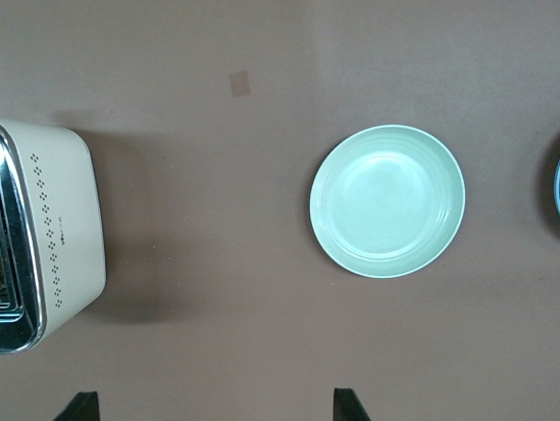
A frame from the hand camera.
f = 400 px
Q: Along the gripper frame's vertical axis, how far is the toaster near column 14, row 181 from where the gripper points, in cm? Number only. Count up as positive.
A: 10.9
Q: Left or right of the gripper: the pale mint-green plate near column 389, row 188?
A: right
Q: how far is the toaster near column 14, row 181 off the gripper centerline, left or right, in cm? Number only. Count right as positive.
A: -21.1
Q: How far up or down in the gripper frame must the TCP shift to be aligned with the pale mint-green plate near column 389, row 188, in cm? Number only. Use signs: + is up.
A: 11.1
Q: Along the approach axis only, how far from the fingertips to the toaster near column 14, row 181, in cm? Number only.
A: 22.5
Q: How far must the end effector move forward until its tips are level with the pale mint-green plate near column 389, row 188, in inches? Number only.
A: 14.6
